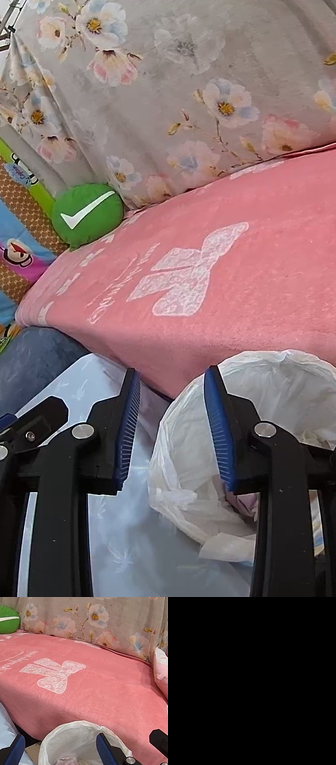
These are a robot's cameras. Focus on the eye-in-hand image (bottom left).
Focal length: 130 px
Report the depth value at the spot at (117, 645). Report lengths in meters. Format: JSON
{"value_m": 0.904}
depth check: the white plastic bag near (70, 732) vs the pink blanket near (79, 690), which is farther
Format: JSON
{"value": "pink blanket"}
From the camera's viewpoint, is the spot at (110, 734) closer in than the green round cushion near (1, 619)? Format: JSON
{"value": true}
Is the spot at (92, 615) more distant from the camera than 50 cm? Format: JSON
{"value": true}
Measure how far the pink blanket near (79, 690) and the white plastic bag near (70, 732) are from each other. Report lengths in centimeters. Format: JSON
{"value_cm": 15.8}
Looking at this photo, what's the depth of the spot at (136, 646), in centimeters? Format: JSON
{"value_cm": 85.4}
